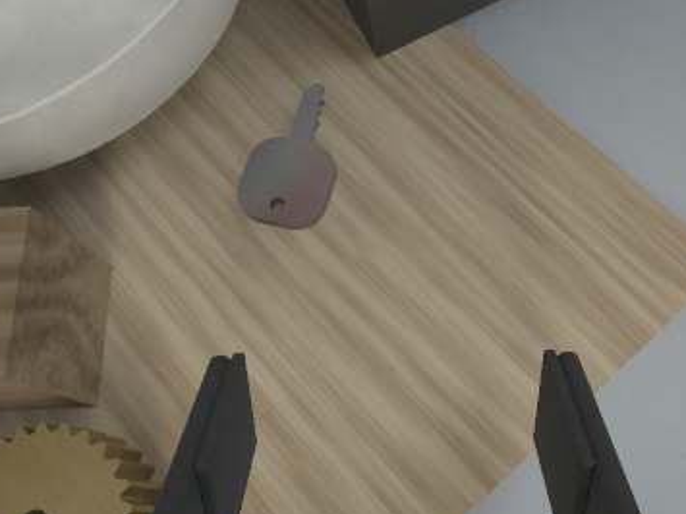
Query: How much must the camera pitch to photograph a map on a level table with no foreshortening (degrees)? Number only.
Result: 23
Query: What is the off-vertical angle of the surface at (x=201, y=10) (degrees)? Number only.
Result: 5
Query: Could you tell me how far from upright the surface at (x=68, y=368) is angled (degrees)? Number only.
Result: 0
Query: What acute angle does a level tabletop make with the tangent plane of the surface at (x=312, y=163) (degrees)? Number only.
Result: 0
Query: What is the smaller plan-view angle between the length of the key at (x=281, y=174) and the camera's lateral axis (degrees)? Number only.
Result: 73
